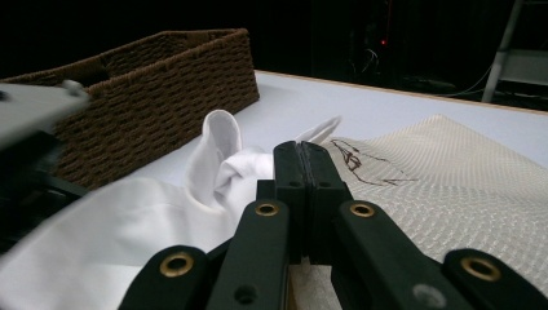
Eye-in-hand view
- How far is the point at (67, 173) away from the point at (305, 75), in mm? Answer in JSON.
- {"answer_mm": 1421}
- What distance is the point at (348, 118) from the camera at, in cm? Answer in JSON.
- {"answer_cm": 41.6}
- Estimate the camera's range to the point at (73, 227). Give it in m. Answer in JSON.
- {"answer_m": 0.119}
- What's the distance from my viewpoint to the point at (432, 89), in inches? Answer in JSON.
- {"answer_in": 70.6}
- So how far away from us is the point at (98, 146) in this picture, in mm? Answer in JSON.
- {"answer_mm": 341}
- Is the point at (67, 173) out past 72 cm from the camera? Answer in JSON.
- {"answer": false}
